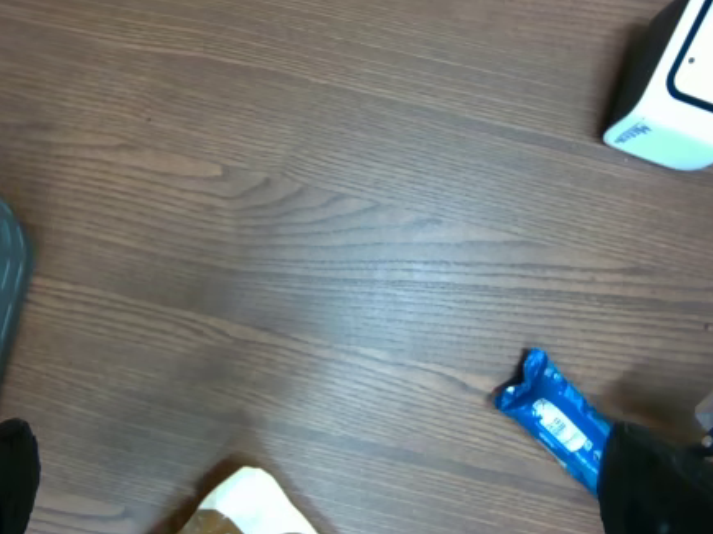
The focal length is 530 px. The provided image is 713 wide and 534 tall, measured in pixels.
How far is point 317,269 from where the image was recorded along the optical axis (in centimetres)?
43.9

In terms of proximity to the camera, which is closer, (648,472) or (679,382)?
(648,472)

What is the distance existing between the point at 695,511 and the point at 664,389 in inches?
17.93

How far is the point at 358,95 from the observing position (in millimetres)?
453

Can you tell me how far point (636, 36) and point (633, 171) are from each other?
0.122 meters

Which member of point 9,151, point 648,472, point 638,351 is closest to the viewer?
point 648,472

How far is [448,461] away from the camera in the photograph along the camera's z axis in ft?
1.453

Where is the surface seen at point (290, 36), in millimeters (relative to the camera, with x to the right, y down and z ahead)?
(-57, -197, 449)

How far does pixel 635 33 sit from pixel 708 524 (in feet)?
1.712

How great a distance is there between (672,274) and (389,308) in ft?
0.816

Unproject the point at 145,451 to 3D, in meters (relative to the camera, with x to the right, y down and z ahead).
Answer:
(-0.169, 0.147, 0.412)

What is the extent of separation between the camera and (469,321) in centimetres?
45.3

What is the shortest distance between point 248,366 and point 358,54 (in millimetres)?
278

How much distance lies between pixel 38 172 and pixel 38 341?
0.452 feet

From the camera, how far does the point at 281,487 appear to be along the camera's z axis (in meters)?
0.424

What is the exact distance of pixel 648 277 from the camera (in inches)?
18.75

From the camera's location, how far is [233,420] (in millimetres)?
422

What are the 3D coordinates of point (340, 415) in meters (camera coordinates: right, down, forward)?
(-0.014, 0.120, 0.434)

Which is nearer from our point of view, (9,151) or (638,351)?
(9,151)

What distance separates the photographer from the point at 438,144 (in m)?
0.460

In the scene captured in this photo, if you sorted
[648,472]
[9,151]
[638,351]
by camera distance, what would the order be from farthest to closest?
1. [638,351]
2. [9,151]
3. [648,472]

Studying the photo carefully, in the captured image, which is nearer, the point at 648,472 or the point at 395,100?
the point at 648,472

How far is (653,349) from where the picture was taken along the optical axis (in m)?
0.473
